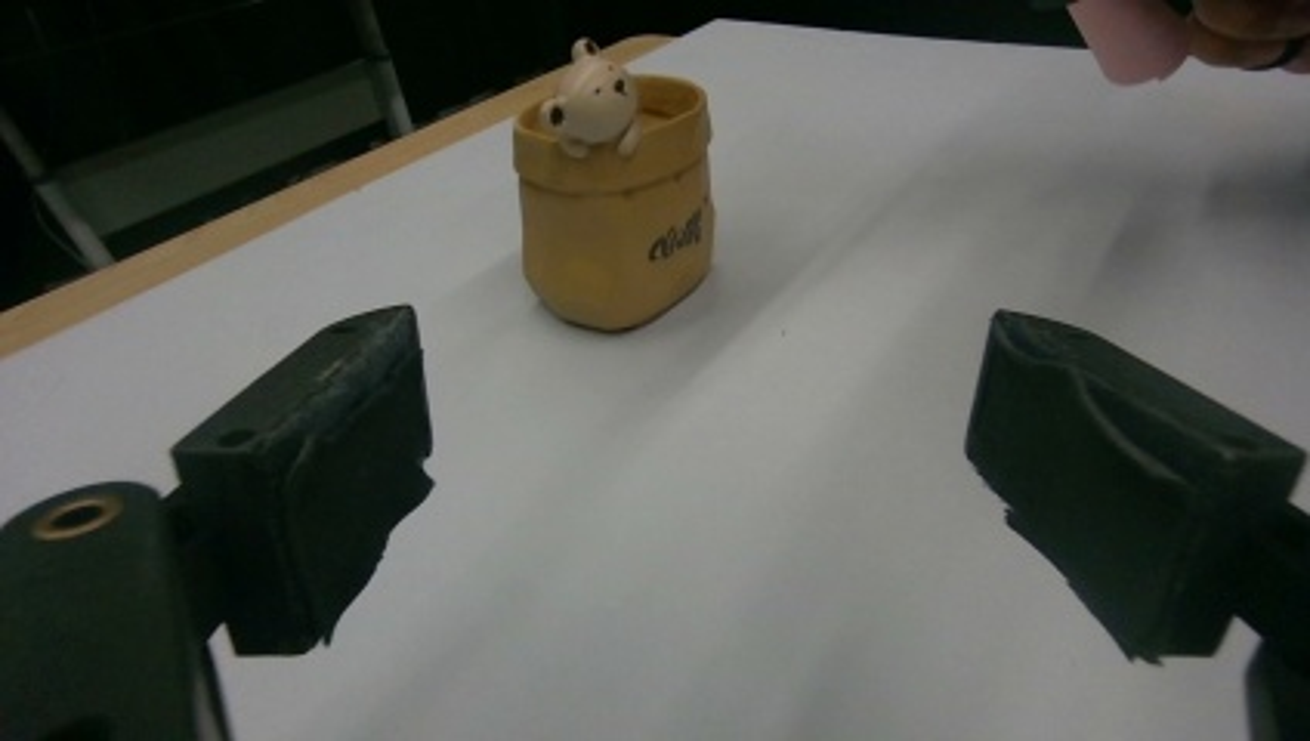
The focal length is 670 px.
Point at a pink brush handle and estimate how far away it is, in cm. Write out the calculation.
Location: (1135, 29)
Endpoints: (1089, 43), (1187, 43)
Span in the image = 1187 - 1089 = 98 px
Real span ≈ 3.8 cm
Distance from the camera = focal length × real span / span in the image = 670 × 3.8 / 98 = 26.0 cm
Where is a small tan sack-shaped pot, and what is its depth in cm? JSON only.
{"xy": [616, 208], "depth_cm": 23.9}
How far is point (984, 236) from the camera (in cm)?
30.7
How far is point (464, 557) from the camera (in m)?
0.197
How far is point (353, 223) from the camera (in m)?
0.371
